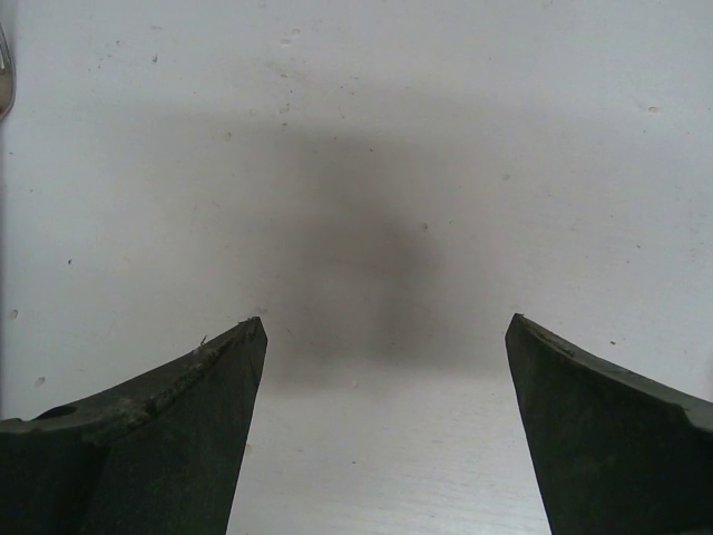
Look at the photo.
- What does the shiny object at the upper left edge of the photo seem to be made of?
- Shiny metal
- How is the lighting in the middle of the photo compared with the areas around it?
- Dimmer, with a soft shadow
- please estimate depth for the spot at pixel [241, 275]
Answer in millimetres.
- Approx. 195 millimeters
- How far away does the white table located at [357, 167] sit from the point where this was shot? Answer in millimetres.
- Approx. 201 millimeters
- How far do you reckon the white table located at [357, 167] is from the spot at pixel [241, 275]? Answer in millimetres.
- Approx. 72 millimeters
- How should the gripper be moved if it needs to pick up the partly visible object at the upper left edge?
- Move toward the upper left first to bring the whole object into view, then close the jaws on it gently.
